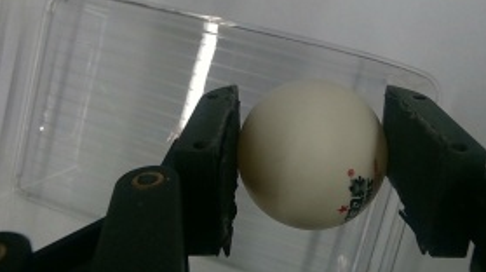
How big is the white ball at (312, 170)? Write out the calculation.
Real size ≈ 3.3 cm
Opposite edges: (312, 81), (312, 229)
Size in the image = 229 − 81 = 148 px
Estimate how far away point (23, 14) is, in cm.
28.0
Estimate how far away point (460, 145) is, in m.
0.07
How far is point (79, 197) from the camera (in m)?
0.28
